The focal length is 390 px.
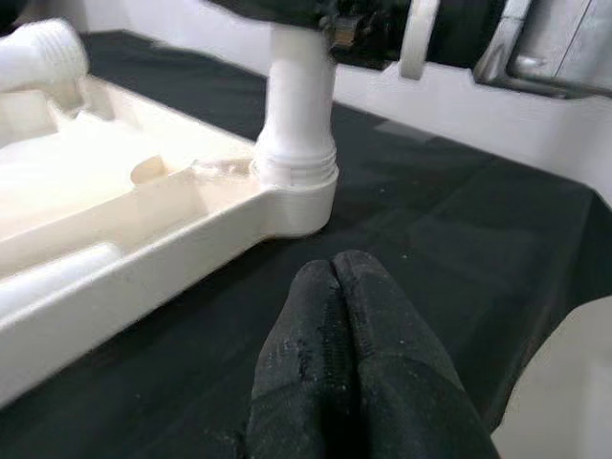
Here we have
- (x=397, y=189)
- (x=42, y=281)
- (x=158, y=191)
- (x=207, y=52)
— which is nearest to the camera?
(x=42, y=281)

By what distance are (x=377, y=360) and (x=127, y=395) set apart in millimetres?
143

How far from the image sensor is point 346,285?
0.080 meters

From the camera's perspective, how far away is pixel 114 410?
157 millimetres

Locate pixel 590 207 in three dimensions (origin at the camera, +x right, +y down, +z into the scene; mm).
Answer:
(256, -22, 355)

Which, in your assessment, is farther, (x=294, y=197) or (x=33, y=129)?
(x=33, y=129)

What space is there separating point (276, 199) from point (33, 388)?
0.150 meters

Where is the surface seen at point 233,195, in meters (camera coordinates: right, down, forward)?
(-0.049, -0.023, 0.251)

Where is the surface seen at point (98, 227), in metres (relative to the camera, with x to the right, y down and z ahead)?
(-0.116, -0.002, 0.212)

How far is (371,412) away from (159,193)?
21.3 centimetres

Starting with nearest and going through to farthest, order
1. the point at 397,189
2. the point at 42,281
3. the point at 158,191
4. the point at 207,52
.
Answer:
the point at 42,281, the point at 158,191, the point at 397,189, the point at 207,52

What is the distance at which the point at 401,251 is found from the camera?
269 millimetres

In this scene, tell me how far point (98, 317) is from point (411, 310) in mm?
156

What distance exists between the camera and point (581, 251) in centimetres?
30.2

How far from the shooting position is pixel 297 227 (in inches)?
9.96

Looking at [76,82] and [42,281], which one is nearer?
[42,281]

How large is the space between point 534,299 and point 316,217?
147mm

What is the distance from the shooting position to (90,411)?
0.155 m

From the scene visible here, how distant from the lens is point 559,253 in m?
0.286

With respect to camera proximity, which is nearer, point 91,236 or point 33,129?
point 91,236

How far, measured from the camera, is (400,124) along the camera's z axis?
0.472 m

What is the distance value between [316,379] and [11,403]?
16.4 cm

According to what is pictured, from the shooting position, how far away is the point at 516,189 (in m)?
0.358
